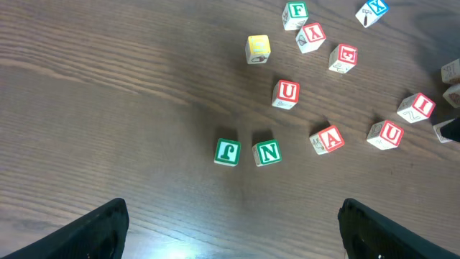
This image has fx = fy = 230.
How far must the fingertips go to be at the block at pixel <415, 108>?

Roughly 14.8 inches.

How far must the fingertips go to be at the yellow-topped cube at pixel <257, 49>?

Roughly 11.5 inches.

